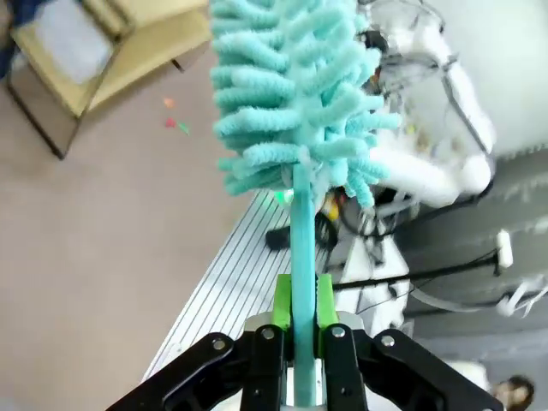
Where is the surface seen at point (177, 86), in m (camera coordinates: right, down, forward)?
(-0.240, -0.309, 0.702)

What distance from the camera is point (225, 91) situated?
0.393 ft

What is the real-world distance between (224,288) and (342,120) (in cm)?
80.4

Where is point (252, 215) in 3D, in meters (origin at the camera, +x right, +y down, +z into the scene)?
(-0.072, 0.015, 0.997)

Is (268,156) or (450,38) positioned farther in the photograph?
(450,38)

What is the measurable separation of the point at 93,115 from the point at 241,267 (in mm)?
593

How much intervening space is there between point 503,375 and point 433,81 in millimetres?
2386

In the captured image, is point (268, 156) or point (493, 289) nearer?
point (268, 156)

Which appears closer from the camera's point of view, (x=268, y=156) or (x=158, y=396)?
(x=158, y=396)

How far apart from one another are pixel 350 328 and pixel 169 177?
60.1 centimetres

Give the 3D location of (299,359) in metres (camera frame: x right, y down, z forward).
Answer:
(0.010, 0.062, 0.119)

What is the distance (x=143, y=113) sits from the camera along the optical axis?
2.030 feet

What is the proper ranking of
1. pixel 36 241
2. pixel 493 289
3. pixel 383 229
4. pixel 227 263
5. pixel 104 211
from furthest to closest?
pixel 493 289
pixel 383 229
pixel 227 263
pixel 104 211
pixel 36 241

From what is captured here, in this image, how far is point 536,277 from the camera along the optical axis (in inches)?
76.83

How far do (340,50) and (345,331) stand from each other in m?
0.106

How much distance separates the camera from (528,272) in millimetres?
2043

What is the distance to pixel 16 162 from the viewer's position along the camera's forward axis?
15.69 inches

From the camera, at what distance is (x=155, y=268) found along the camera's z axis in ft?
1.871

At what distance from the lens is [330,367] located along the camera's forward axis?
9.0 cm

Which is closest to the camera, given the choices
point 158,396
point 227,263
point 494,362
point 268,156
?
point 158,396

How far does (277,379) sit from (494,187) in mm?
3791

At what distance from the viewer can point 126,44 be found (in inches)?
16.99

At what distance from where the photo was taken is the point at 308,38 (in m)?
0.112
